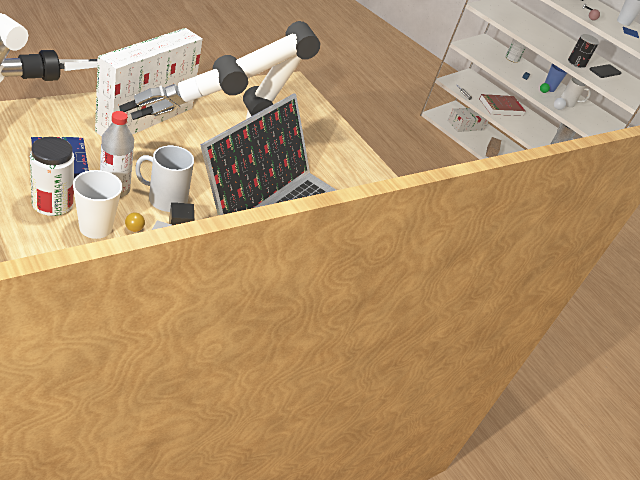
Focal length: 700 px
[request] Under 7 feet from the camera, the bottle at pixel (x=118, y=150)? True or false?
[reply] true
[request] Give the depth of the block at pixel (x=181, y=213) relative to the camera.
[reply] 4.7 feet
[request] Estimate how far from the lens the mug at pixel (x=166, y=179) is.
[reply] 4.8 feet
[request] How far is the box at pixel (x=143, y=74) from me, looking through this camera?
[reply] 5.2 feet
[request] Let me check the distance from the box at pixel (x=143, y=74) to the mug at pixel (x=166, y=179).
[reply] 0.9 feet
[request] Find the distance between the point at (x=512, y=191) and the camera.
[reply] 3.2 feet
